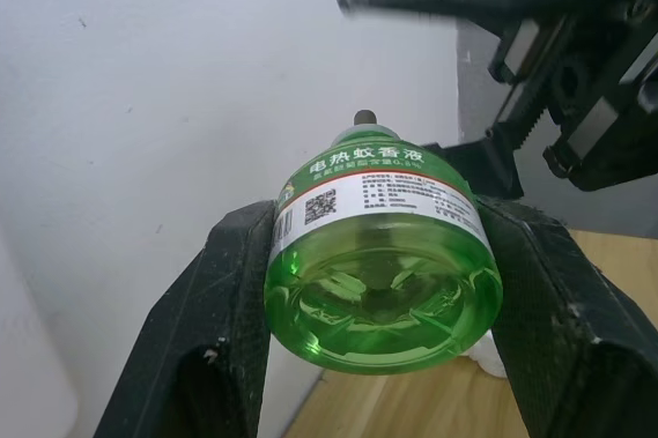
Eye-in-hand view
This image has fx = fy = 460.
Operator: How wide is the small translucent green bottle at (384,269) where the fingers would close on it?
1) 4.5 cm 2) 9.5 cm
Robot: 1
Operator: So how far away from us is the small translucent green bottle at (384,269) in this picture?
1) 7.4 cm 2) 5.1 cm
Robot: 1
